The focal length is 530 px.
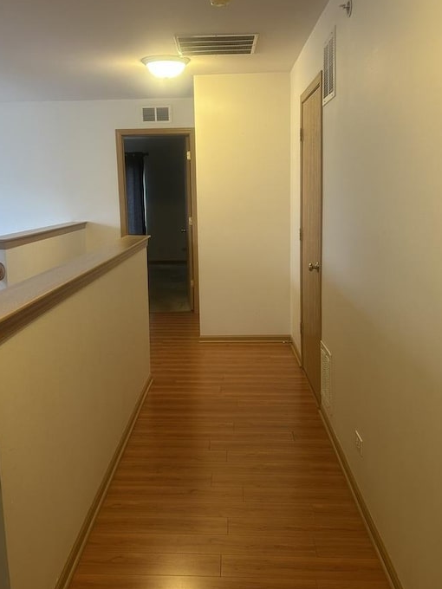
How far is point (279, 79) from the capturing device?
4594mm

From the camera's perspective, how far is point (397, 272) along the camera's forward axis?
1.86 m

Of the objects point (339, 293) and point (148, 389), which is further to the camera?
point (148, 389)

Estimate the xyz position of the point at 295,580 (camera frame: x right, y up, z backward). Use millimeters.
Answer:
(274, -1061, -2014)

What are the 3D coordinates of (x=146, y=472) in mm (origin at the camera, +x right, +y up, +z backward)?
(-390, -924, -2778)

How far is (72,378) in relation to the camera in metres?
2.04

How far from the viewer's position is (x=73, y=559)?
2042 millimetres

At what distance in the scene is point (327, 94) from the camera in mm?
2962

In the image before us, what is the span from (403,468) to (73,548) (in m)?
1.27

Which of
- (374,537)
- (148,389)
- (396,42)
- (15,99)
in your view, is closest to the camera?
(396,42)

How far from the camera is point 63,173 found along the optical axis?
583cm

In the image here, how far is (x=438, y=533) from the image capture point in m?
1.53

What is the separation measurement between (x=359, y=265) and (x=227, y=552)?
4.35 feet

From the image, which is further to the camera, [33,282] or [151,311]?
[151,311]

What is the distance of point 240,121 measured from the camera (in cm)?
465

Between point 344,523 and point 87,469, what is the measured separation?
113 centimetres

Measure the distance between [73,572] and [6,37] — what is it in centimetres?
311

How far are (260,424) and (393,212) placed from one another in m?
1.84

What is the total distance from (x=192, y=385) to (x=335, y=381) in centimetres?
135

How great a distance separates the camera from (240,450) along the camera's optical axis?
2987mm

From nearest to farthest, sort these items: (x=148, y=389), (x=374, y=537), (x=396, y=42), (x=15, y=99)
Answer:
(x=396, y=42), (x=374, y=537), (x=148, y=389), (x=15, y=99)

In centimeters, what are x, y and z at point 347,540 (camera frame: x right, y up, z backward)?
(52, -101, -223)

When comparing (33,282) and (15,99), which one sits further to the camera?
(15,99)
